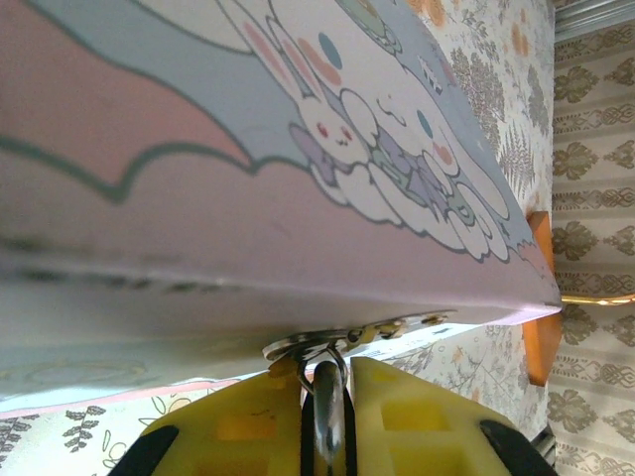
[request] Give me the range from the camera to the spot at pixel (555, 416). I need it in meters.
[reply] 0.638 m
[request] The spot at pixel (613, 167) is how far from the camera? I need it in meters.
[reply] 0.632 m
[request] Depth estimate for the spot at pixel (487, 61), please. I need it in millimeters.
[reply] 417 mm
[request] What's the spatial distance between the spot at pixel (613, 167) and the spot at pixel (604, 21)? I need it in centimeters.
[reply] 25.6 cm
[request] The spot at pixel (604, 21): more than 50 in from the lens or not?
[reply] no
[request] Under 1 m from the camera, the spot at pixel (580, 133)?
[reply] yes
